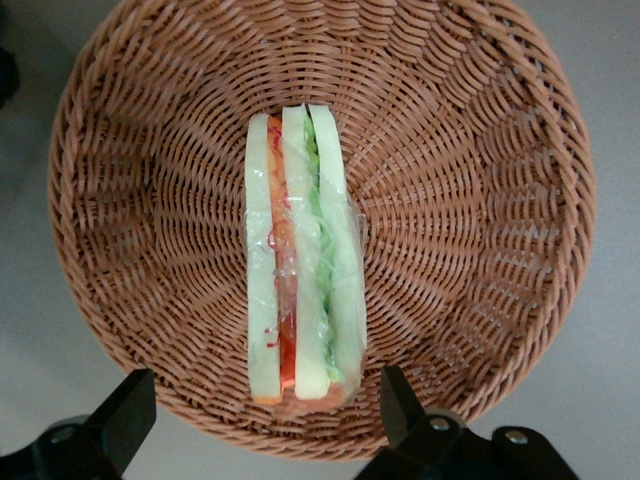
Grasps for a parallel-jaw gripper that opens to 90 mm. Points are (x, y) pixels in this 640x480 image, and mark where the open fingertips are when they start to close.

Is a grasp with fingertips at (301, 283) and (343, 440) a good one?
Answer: No

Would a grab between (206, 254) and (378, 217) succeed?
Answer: No

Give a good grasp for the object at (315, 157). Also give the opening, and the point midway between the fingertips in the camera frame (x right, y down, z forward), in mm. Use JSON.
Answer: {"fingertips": [[219, 328], [406, 318]], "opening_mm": 81, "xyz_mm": [-5, 34, 166]}

